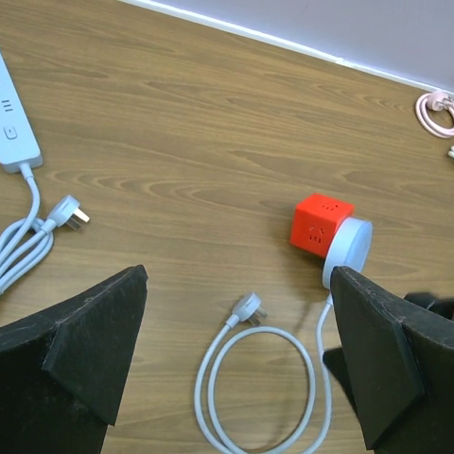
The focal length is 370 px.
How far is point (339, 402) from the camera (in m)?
0.465
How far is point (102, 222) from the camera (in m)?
0.446
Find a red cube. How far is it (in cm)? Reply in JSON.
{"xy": [319, 217], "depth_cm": 45.1}
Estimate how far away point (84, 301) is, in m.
0.104
